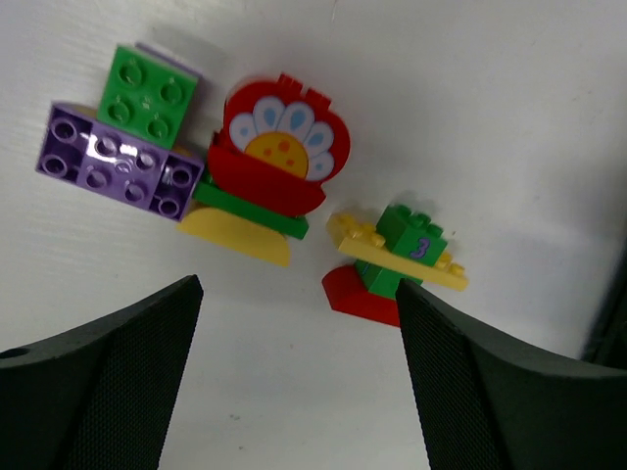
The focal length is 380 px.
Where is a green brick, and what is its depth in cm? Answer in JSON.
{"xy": [147, 97], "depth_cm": 15.6}
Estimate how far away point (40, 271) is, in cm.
22.3
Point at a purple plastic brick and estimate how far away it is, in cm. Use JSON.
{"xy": [88, 154], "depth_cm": 16.1}
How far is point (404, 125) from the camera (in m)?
0.22
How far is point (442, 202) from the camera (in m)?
0.25
